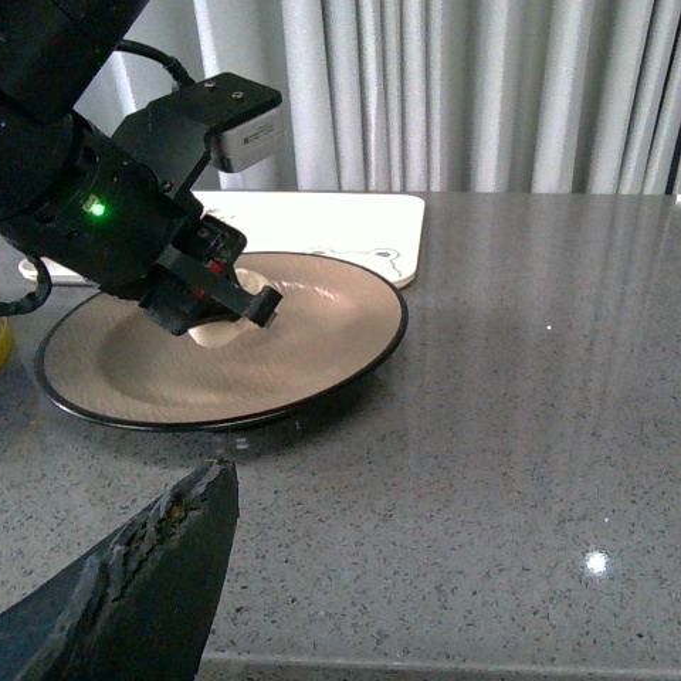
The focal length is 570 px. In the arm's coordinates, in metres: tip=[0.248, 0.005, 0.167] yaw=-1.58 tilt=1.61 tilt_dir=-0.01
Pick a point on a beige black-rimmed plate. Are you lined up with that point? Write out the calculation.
Beige black-rimmed plate: at (111, 368)
Where the gripper would land if lowered straight down: below the image
Gap right in the image ≈ -0.193 m
Gap up in the image ≈ 0.215 m
Image right, in the arm's axes = (cos(yaw), sin(yaw)) = (cos(-1.58), sin(-1.58)) = (-0.009, -1.000)
Image up, in the arm's axes = (-sin(yaw), cos(yaw)) = (1.000, -0.009)
Move = gap right × image right + gap up × image up = -0.193 × (-0.009, -1.000) + 0.215 × (1.000, -0.009) = (0.217, 0.191) m
Target = tip + move = (0.248, 0.005) + (0.217, 0.191) = (0.465, 0.196) m
Length of the move = √(0.217² + 0.191²) = 0.289 m
Lined up (within 0.02 m)? 0.289 ≥ 0.02, so no
